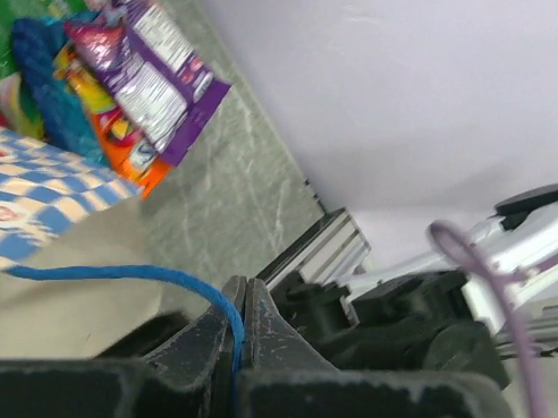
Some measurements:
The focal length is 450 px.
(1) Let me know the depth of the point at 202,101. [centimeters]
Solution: around 51.4 cm
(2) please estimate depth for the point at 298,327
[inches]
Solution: around 19.5 in
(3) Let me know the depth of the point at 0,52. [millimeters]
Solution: around 411 mm
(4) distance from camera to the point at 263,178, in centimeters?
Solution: around 69.9 cm
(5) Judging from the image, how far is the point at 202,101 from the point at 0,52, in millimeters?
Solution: around 201 mm
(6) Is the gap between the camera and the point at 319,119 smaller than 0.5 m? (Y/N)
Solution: N
